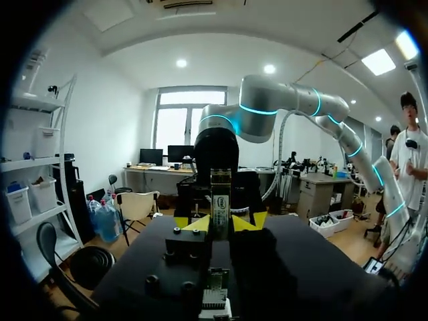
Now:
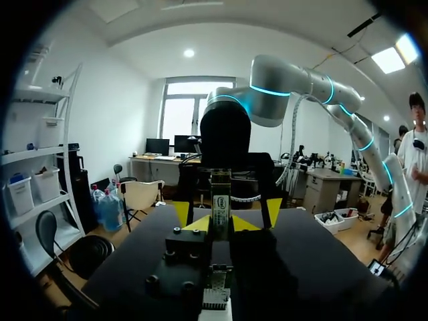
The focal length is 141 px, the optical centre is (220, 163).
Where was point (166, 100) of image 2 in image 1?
[159, 110]
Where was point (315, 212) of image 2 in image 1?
[309, 216]
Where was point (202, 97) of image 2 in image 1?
[194, 106]
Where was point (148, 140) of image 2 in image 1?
[141, 150]
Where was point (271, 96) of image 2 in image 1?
[259, 115]
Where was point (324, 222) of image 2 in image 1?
[319, 225]
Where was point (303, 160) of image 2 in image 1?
[295, 166]
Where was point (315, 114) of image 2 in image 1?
[306, 122]
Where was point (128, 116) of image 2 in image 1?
[121, 126]
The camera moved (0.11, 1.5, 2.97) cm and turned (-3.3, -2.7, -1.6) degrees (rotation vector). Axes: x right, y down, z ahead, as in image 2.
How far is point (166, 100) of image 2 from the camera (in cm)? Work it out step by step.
In image 1: (159, 110)
Lens distortion: too large to triangulate
Depth by eye ~ 297.0 cm
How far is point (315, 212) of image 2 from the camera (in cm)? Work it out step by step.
In image 1: (309, 216)
Lens distortion: too large to triangulate
Depth by eye ~ 150.3 cm
